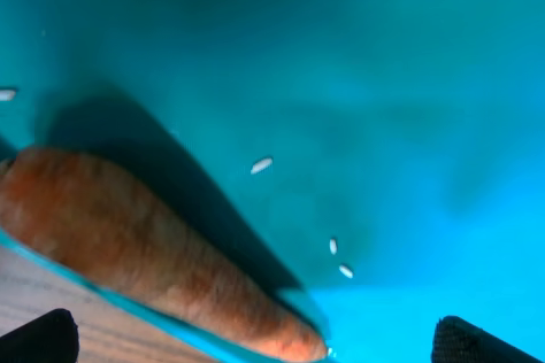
fingertip distance (the carrot at (67, 202)) (inches)	2.1
jaw alignment to the teal tray at (428, 101) (inches)	1.8 right; 2.1 up
axial distance tip to the teal tray at (428, 101) (inches)	1.0
